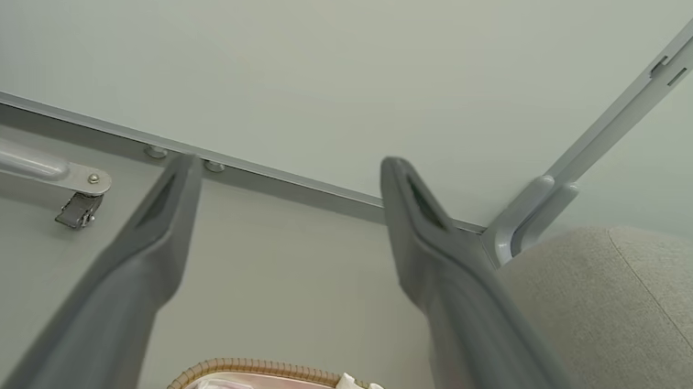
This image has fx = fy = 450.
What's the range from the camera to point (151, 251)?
7.7 centimeters.
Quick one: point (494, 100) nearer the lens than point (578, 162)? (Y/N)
Y.
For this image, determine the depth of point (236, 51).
59.9 centimeters.
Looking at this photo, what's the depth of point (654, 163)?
91.0 centimeters.
